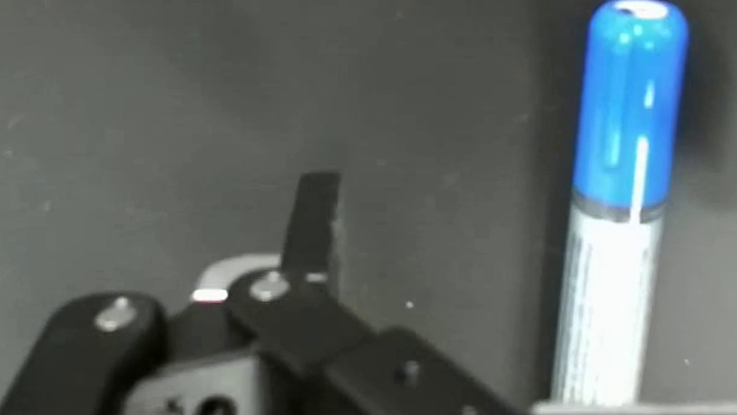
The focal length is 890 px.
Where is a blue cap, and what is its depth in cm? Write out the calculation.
Position in the image: (636, 41)
Opposite edges: (582, 97), (678, 109)
Size in the image = sqrt((678 - 582)^2 + (109 - 97)^2) = 97 px
Actual size: about 1.7 cm
Distance from the camera = focal length * actual size / size in the image = 890 * 1.7 / 97 = 15.6 cm
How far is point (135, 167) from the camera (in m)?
0.194
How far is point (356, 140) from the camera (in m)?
0.188
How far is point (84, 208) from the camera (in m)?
0.199
